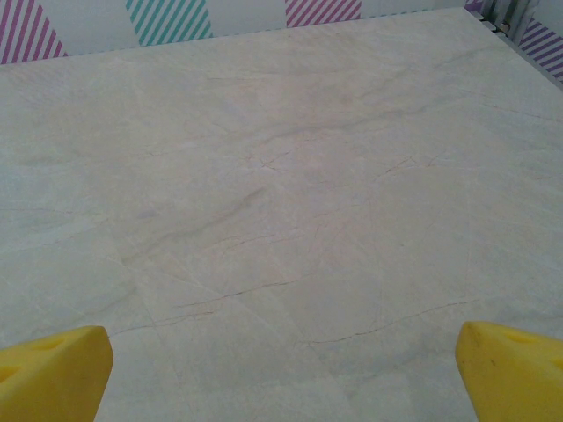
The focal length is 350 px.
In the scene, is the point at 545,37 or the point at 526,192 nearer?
the point at 526,192

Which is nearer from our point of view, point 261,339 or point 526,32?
point 261,339

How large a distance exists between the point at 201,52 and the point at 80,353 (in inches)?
13.75

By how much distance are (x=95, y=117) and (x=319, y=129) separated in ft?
0.64

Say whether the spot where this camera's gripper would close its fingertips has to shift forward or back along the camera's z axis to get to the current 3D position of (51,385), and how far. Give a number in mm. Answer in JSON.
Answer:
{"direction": "back", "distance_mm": 21}

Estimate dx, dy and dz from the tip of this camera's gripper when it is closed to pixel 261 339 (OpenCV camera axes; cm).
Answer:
(-0.9, 2.5, 7.0)

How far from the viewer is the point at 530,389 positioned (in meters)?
0.07

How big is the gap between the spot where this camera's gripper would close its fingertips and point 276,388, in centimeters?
6.9

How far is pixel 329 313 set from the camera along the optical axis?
16.8 centimetres

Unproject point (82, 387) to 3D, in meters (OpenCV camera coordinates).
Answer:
(-0.047, 0.042, 0.082)

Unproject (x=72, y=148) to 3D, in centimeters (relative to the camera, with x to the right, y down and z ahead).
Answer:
(-16.2, -5.1, 27.1)

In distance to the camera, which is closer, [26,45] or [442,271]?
[442,271]

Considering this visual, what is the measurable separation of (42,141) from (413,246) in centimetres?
29.1

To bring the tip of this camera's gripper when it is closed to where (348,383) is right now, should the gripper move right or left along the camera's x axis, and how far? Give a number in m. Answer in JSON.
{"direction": "right", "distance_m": 0.029}

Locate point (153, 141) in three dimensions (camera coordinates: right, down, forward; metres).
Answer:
(-0.097, -0.056, 0.269)

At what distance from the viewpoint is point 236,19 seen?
0.39m

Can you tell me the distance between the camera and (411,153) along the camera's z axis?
0.24 metres

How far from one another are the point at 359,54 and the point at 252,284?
0.26m

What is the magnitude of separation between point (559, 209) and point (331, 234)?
13.3 cm

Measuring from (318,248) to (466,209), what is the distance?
92mm

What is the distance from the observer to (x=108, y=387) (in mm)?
154

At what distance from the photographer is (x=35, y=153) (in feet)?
0.89

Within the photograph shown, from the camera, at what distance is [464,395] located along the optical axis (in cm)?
14.1

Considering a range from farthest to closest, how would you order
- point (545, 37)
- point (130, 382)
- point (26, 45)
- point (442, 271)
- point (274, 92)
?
1. point (26, 45)
2. point (545, 37)
3. point (274, 92)
4. point (442, 271)
5. point (130, 382)

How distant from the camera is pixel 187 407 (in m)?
0.15

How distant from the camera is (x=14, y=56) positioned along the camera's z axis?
0.40 metres

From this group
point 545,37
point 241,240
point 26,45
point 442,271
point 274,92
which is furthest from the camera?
point 26,45
